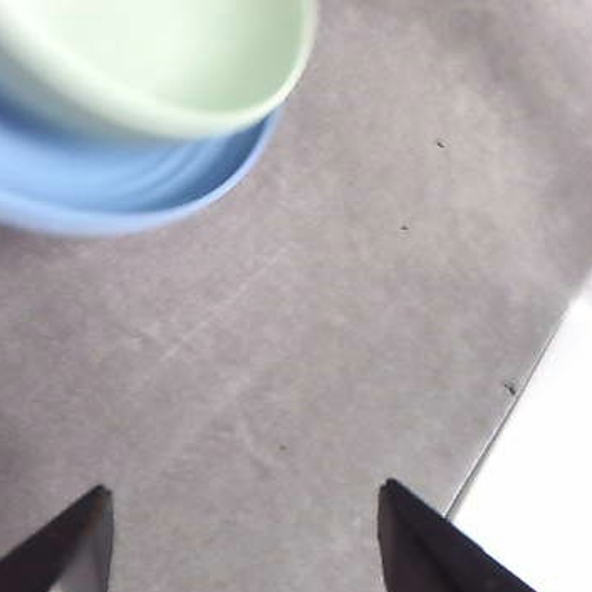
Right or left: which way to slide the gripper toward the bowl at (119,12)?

Left!

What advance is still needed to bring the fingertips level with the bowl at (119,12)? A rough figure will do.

Still 26 cm.

